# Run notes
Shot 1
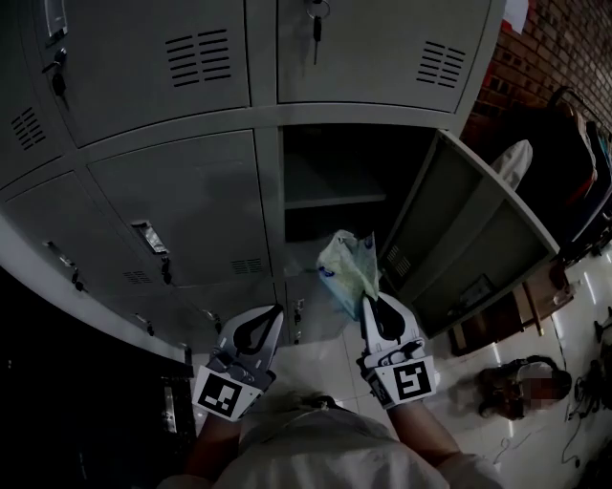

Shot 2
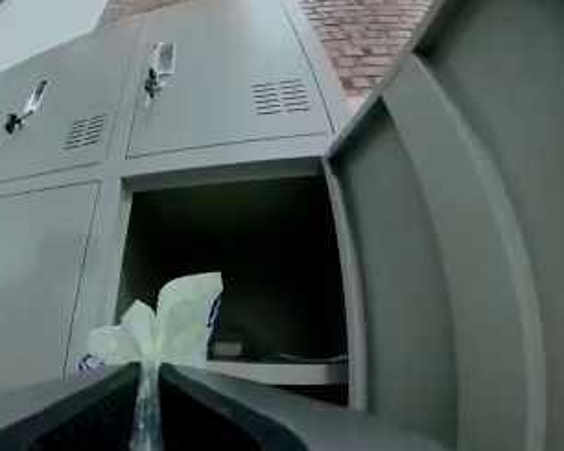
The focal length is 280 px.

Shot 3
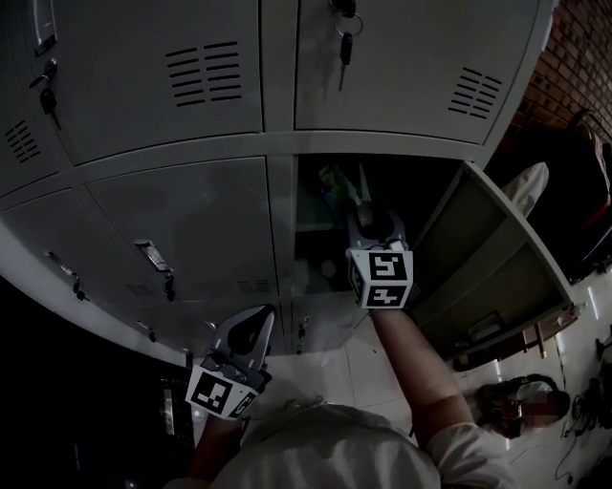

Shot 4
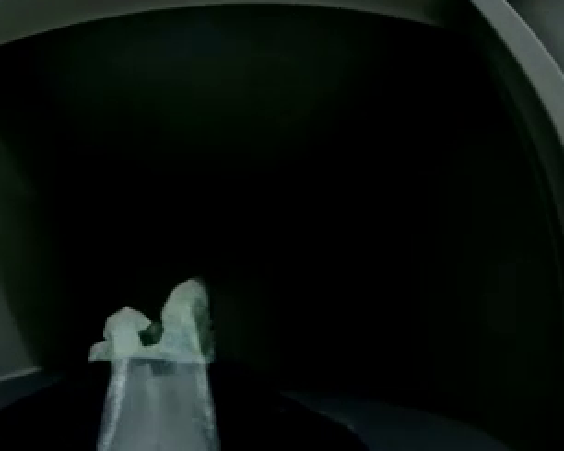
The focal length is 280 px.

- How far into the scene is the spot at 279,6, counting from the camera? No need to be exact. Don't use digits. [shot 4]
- Eleven centimetres.
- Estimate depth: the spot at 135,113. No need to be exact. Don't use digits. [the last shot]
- Sixteen centimetres.
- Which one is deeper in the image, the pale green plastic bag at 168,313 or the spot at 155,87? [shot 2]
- The spot at 155,87.
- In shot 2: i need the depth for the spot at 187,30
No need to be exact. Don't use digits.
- Forty-four centimetres.
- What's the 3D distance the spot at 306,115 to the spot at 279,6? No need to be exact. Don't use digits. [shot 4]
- Seven centimetres.
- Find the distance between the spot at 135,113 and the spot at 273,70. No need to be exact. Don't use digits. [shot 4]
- Nine centimetres.
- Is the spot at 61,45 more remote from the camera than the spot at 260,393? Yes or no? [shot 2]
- Yes.
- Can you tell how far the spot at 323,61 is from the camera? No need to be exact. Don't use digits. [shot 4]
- Fourteen centimetres.
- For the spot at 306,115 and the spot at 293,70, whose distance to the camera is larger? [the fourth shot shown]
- The spot at 306,115.
